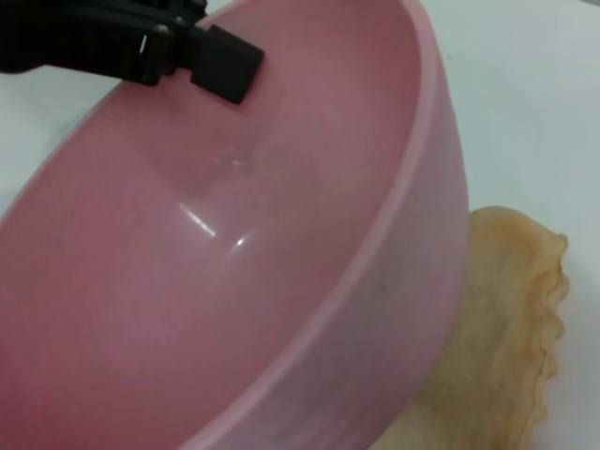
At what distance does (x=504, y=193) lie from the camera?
26.6 cm

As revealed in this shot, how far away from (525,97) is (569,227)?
3.39 inches

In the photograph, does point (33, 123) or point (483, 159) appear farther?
point (33, 123)

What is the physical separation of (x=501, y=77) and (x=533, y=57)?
0.074 feet

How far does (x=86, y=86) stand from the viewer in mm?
422

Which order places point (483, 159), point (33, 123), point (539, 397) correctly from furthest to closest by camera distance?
1. point (33, 123)
2. point (483, 159)
3. point (539, 397)

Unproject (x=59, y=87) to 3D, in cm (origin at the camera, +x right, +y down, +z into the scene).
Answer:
(-18.6, -10.4, 43.1)

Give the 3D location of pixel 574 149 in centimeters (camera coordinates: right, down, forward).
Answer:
(12.7, -3.7, 27.2)

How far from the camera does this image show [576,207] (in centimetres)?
25.3

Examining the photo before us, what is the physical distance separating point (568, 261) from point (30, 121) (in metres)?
0.364

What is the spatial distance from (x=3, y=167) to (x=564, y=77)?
0.352m

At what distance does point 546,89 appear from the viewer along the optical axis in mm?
301

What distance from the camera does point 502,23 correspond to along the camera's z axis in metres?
0.344

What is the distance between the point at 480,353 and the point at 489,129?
130 mm

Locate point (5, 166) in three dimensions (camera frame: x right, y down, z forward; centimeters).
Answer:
(-20.2, -4.0, 38.4)

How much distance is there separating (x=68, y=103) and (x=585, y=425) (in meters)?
0.378

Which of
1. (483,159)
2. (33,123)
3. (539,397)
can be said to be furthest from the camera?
(33,123)

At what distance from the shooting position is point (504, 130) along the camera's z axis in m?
0.290

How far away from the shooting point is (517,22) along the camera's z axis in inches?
13.44

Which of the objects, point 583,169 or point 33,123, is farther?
point 33,123

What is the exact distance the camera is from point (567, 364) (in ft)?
0.702

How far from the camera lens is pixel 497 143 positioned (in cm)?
28.6
